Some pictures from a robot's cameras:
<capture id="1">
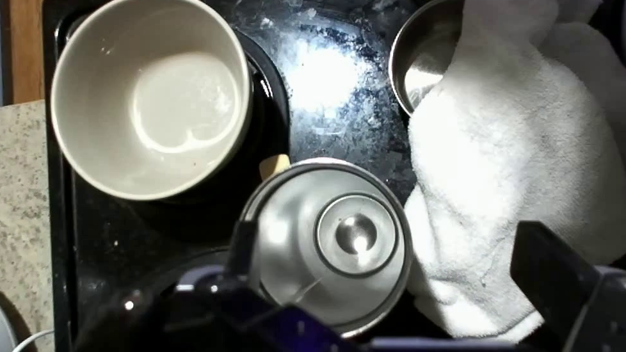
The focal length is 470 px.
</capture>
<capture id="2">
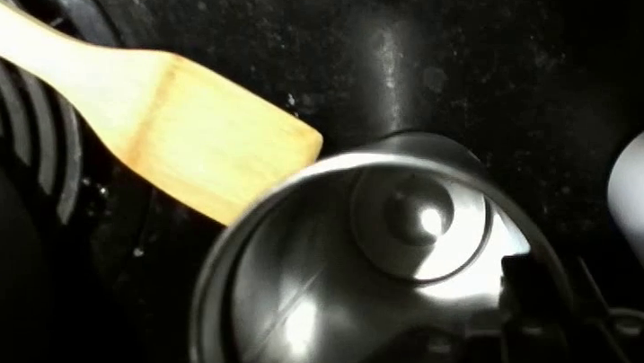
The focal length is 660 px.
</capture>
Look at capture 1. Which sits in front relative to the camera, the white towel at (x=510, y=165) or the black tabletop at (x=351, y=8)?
white towel
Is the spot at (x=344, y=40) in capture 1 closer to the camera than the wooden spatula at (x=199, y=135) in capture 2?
nope
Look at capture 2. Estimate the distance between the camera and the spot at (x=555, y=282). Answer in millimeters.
146
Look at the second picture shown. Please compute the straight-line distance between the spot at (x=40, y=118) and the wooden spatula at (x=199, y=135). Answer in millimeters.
70
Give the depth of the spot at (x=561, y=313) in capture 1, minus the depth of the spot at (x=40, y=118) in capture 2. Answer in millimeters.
-174
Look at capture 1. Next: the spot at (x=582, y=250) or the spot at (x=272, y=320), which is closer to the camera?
spot at (x=272, y=320)
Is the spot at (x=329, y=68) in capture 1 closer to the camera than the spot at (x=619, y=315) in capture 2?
nope
